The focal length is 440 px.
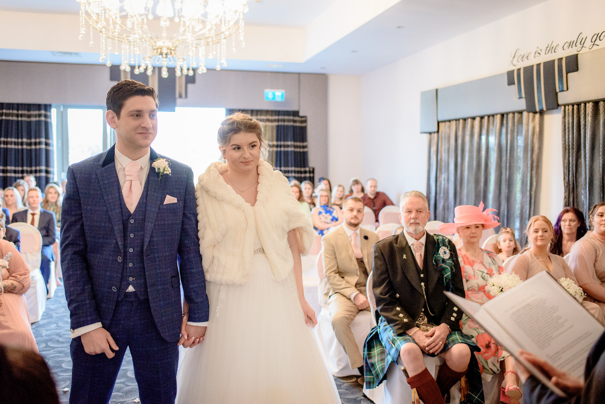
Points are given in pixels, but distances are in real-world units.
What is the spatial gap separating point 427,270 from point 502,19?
496 centimetres

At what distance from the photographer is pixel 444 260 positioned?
2600mm

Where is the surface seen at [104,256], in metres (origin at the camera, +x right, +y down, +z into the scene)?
(-0.74, 0.20, 1.63)

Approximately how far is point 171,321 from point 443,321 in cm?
155

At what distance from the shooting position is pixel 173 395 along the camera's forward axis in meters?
1.72

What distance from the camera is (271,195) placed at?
2.05 m

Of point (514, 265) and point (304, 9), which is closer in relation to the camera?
point (514, 265)

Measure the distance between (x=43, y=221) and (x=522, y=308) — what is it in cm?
583

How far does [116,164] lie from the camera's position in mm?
1754

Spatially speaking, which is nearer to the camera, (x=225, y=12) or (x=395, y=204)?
(x=225, y=12)

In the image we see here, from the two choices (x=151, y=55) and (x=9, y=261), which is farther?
(x=151, y=55)

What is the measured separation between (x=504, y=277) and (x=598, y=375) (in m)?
1.78

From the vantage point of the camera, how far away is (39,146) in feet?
29.2

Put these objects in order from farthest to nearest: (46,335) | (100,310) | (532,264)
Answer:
(46,335)
(532,264)
(100,310)

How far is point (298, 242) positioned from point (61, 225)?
3.31 ft

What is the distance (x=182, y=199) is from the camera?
1.77 metres

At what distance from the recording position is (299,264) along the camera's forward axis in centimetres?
213

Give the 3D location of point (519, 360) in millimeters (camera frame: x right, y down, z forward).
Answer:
(546, 398, 1101)

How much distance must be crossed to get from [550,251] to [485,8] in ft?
11.0

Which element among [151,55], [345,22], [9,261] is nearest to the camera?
[9,261]

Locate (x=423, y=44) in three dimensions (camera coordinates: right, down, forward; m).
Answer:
(2.05, -2.68, 7.43)

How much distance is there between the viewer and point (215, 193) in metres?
1.90

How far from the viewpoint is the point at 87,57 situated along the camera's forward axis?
8.30 metres
